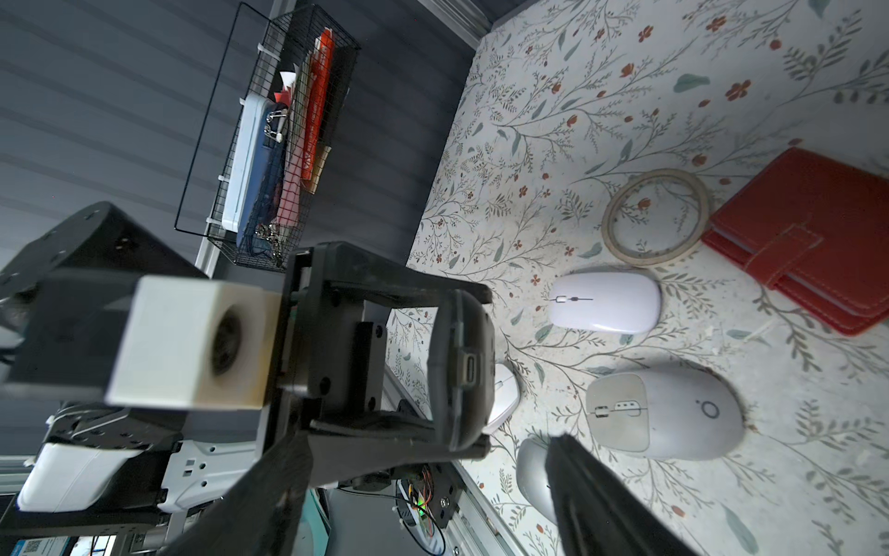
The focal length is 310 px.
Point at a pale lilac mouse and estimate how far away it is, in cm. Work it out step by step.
Pixel: (605, 300)
Opposite edges: (605, 272), (605, 331)
Apparent size = 331 − 272 = 59 px
Real size ≈ 5.4 cm
Depth = focal length × real size / apparent size = 310 × 5.4 / 59 = 28.4 cm
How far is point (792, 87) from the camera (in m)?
0.245
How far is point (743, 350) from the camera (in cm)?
23.3
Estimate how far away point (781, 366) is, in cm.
21.7
